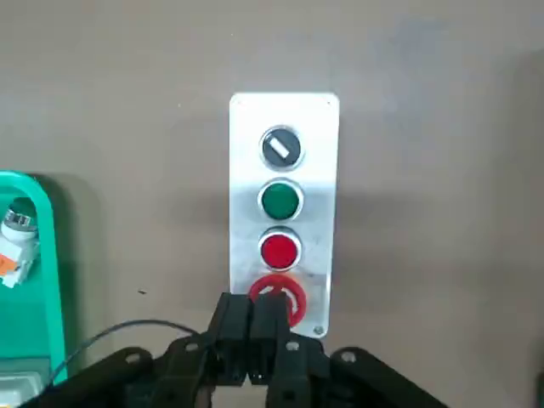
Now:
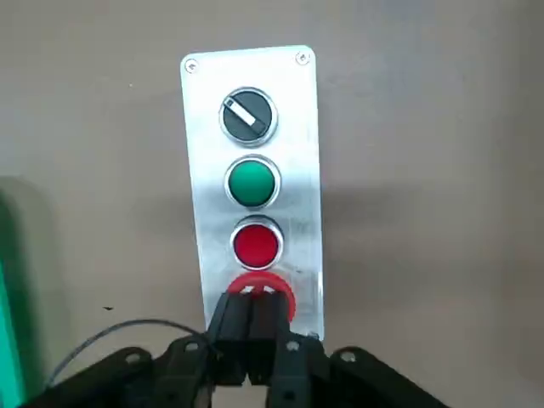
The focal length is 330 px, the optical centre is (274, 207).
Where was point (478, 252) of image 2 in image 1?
[465, 270]
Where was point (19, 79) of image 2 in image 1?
[87, 93]
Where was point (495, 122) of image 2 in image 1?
[489, 161]
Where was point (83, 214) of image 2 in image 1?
[128, 210]
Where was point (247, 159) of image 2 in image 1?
[278, 181]
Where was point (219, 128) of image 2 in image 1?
[258, 155]
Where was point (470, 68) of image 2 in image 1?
[471, 113]
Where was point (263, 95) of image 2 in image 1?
[294, 133]
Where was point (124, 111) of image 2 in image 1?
[172, 126]
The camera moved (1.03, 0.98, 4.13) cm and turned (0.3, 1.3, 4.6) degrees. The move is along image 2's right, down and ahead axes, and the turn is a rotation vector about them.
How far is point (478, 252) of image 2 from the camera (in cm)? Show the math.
Same point in image 1: (465, 270)
Lens distortion: small
With the camera's turn undone = (465, 270) rotated by (-0.3, -1.3, -4.6) degrees = (460, 256)
Disparity in x = 460 − 478 = -18 px
Pixels from centre = 460 − 274 = 186 px
Depth = (focal length × move right − pixels from centre × move ahead) ÷ disparity = (330 × 1.03 − 186 × 4.13) ÷ (-18) = (339.9 − 768.18) ÷ (-18) = -428.28 ÷ (-18) = 23.8 cm
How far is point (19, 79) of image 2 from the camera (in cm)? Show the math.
Same point in image 1: (87, 93)
Lens distortion: small
With the camera's turn undone = (87, 93) rotated by (-0.3, -1.3, -4.6) degrees = (69, 109)
Disparity in x = 69 − 19 = 50 px
Pixels from centre = 69 − 274 = -205 px
Depth = (focal length × move right − pixels from centre × move ahead) ÷ disparity = (330 × 1.03 − (-205) × 4.13) ÷ 50 = (339.9 − (-846.65)) ÷ 50 = 1186.55 ÷ 50 = 23.7 cm
